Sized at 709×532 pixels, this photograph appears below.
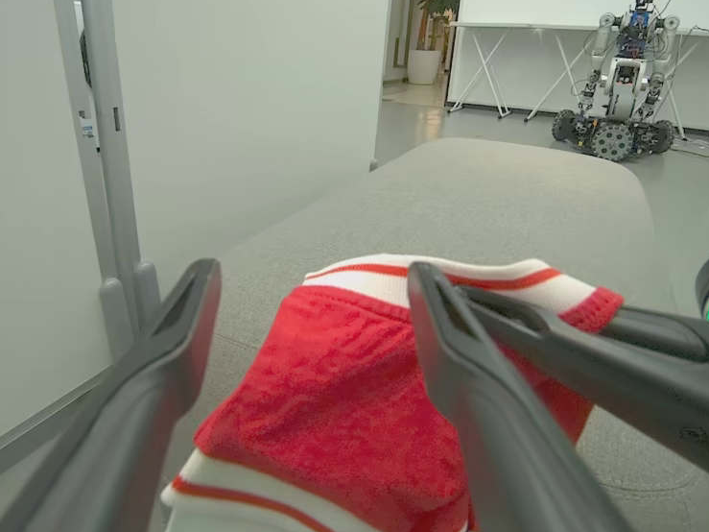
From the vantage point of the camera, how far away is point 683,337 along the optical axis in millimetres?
137

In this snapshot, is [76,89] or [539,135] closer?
[76,89]

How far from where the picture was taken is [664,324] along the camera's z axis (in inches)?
5.55

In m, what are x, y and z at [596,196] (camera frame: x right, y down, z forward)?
(0.420, -0.123, 0.858)

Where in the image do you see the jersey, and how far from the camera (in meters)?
(338, 399), 0.120 meters

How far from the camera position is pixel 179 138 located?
76.1 centimetres

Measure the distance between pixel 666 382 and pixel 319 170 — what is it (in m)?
1.142

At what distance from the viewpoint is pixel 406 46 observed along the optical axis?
476.0 cm

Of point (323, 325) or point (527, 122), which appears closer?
point (323, 325)

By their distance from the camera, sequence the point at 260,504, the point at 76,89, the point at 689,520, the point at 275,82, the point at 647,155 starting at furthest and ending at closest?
1. the point at 647,155
2. the point at 275,82
3. the point at 76,89
4. the point at 689,520
5. the point at 260,504

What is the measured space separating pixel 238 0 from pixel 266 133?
0.262m

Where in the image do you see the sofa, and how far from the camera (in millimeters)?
(501, 199), 778 millimeters

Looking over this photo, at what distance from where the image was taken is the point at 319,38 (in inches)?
41.53

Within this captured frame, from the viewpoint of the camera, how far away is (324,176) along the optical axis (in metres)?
1.253

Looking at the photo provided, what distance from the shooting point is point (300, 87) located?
41.02 inches

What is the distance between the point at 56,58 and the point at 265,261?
1.239 ft

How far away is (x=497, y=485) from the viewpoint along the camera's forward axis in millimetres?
67

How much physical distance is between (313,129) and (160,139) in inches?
18.93

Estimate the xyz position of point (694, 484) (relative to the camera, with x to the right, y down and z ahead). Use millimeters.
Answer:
(241, 155, 355)
